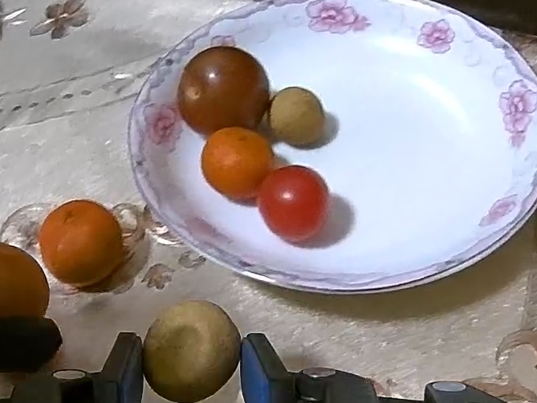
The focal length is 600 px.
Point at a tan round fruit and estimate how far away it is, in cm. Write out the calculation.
Position in the image: (194, 342)
Edge pixels: (191, 300), (191, 402)
Span in pixels = 402 - 300 = 102 px
Real span: about 2.4 cm
Depth = focal length * real span / span in pixels = 600 * 2.4 / 102 = 14.1 cm
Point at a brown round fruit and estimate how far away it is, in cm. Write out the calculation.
Position in the image: (221, 85)
Edge pixels: (177, 94), (267, 83)
Span in pixels = sqrt((267 - 177)^2 + (94 - 83)^2) = 91 px
Real span: about 4.0 cm
Depth = focal length * real span / span in pixels = 600 * 4.0 / 91 = 26.4 cm
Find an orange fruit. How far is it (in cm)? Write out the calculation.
Position in the image: (79, 238)
Edge pixels: (66, 203), (96, 283)
Span in pixels = sqrt((96 - 66)^2 + (283 - 203)^2) = 85 px
Real span: about 3.4 cm
Depth = focal length * real span / span in pixels = 600 * 3.4 / 85 = 24.0 cm
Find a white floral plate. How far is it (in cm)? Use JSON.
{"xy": [435, 157], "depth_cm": 24.6}
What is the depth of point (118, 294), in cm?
24.1
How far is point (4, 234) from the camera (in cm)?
27.1
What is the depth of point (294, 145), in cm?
26.1
